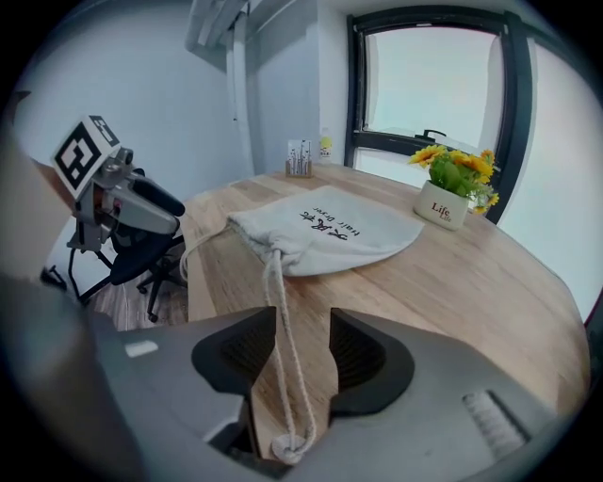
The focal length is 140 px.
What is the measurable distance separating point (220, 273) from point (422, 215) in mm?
405

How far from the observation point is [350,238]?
209 mm

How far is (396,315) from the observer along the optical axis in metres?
0.119

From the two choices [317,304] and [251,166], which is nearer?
[317,304]

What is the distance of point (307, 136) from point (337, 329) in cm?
92.9

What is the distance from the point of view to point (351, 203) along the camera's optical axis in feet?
1.002

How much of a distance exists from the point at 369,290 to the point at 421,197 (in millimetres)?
277

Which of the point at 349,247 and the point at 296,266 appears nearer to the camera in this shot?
the point at 296,266

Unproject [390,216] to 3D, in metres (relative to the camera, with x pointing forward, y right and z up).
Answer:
(0.264, 0.179, 0.048)

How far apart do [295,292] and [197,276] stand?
0.136m

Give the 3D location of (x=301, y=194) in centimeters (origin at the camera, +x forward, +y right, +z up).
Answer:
(33.8, -0.6, 11.0)

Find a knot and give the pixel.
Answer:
[289,445]

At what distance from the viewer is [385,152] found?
0.716 m

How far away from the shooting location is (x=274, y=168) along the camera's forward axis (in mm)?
1156

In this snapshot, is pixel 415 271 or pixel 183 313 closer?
pixel 415 271

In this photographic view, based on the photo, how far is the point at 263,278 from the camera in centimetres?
16.2

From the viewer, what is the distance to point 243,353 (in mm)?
61

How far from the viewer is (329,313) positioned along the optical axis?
0.129m
